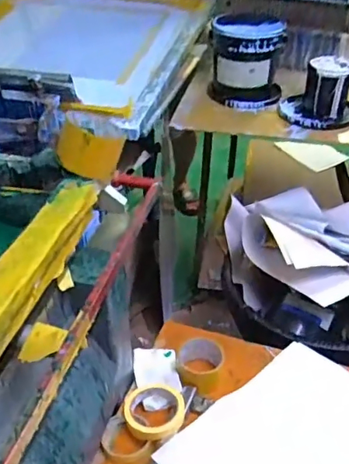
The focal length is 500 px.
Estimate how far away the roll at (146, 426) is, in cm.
84.7
